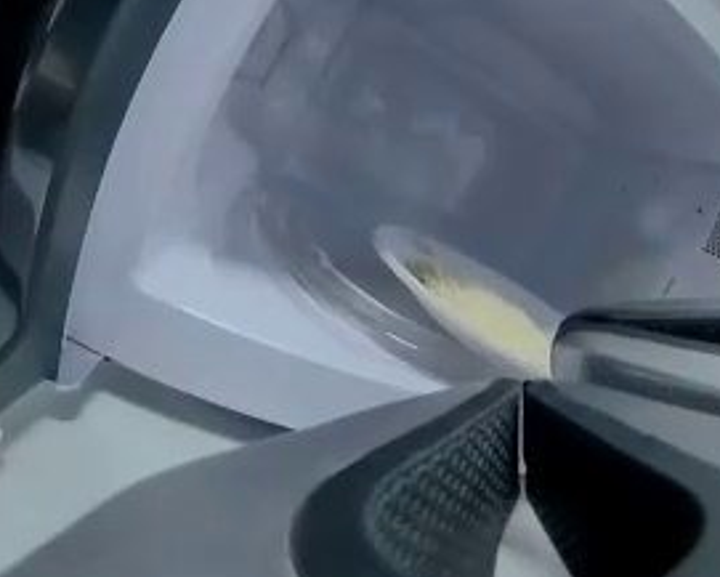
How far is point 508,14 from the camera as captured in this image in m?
0.208

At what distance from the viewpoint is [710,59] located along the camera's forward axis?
0.341 ft

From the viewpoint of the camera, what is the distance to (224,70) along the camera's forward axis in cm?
11.3

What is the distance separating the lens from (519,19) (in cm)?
20.8

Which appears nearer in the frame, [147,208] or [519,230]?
[147,208]

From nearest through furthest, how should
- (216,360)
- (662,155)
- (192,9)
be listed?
1. (192,9)
2. (216,360)
3. (662,155)

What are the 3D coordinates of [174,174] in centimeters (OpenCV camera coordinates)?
(-5.8, -3.2, 12.3)

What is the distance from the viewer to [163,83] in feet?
0.327

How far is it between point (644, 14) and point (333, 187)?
303 mm

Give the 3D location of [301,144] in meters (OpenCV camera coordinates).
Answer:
(-0.057, -0.127, 0.362)

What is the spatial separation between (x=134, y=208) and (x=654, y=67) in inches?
9.12

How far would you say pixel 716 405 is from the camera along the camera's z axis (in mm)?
66

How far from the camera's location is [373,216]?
0.389 meters

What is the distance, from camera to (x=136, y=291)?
0.424 feet

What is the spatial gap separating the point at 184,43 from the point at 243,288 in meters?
0.094

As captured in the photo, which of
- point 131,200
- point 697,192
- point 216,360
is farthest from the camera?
point 697,192

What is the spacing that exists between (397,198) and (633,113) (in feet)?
0.755

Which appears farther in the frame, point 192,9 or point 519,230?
point 519,230

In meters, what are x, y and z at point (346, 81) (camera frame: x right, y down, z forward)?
(-0.021, -0.182, 0.338)

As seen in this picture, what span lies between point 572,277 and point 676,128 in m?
0.164

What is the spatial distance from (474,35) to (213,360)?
1.000ft

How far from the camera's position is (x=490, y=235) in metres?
0.397

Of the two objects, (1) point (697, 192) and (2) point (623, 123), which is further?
(2) point (623, 123)
